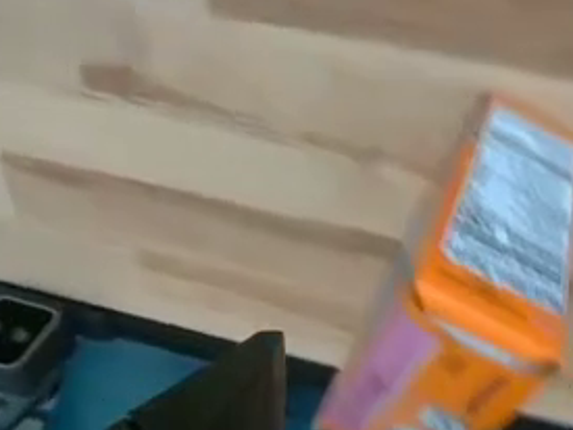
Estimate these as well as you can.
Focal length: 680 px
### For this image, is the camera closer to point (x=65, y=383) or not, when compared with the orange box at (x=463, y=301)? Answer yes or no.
No.

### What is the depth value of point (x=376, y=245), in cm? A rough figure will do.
31 centimeters.

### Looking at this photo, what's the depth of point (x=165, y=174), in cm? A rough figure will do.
33 centimeters.

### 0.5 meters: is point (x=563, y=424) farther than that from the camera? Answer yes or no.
No.

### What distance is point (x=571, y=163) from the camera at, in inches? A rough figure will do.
9 inches.

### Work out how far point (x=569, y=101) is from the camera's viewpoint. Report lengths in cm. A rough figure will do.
24 centimeters.

